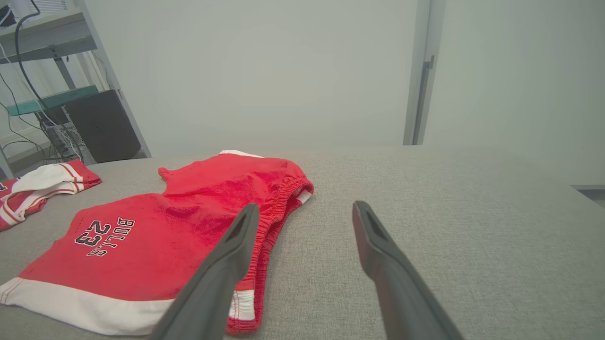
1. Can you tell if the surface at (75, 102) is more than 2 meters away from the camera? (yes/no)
no
